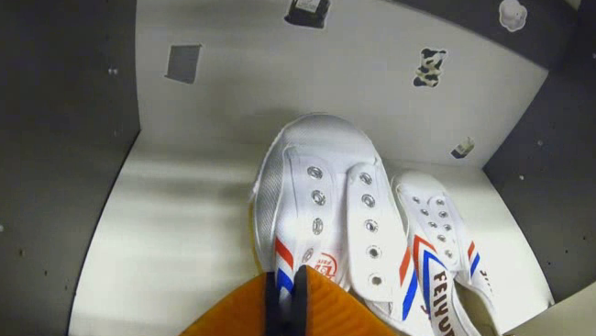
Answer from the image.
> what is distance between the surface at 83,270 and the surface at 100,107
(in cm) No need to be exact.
15 cm.
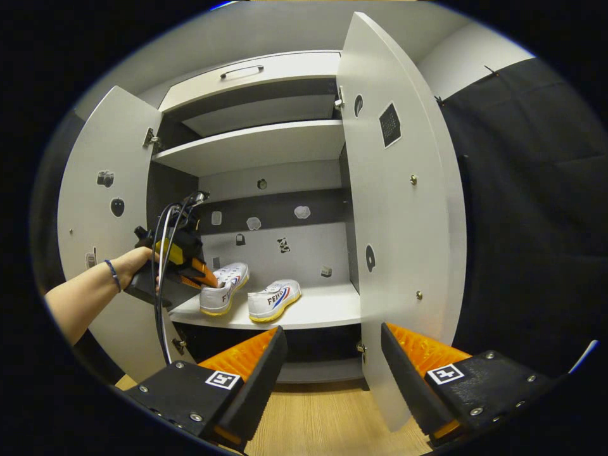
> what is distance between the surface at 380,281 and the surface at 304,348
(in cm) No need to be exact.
44 cm.
